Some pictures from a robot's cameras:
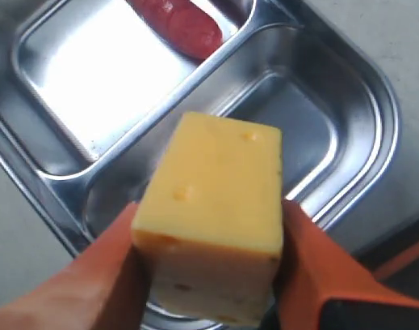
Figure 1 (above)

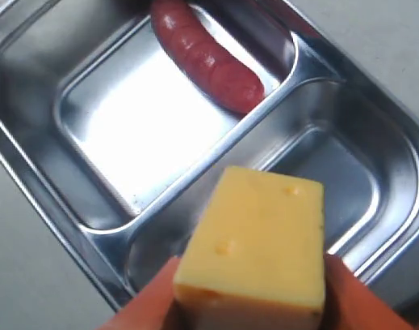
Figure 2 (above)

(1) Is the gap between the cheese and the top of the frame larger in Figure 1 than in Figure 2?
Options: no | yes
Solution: no
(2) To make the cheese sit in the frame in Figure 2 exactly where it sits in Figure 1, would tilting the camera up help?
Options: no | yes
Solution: no
